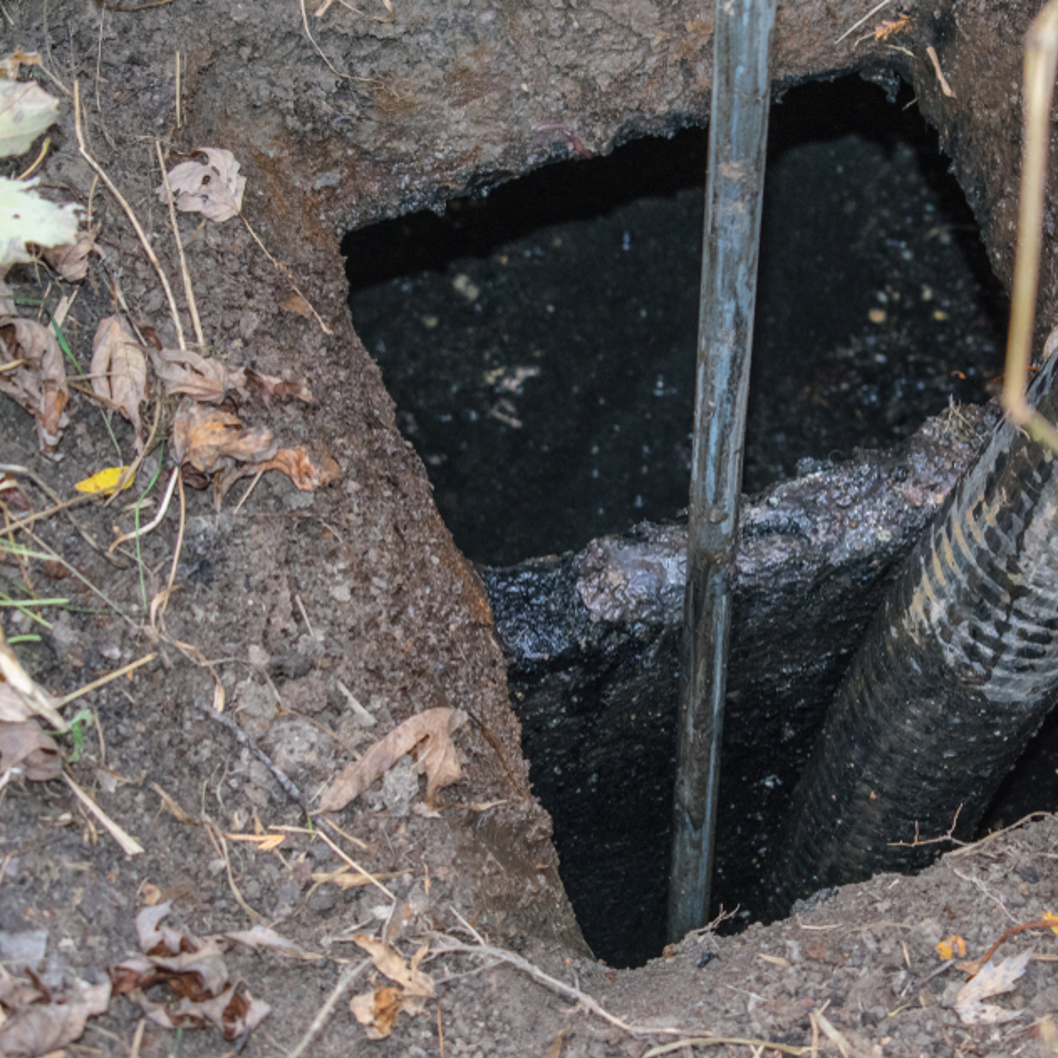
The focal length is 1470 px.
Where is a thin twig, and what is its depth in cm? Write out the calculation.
Location: (131, 220)
Opposite edges: (74, 86), (185, 347)
Size in the image = √((185 - 74)² + (347 - 86)²) = 284 px
Physical size ≈ 13.2 cm
Depth = focal length · physical size / size in the image = 1470 · 13.2 / 284 = 68.3 cm
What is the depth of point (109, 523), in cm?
64.2
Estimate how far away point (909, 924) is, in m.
0.66
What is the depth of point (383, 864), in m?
0.64
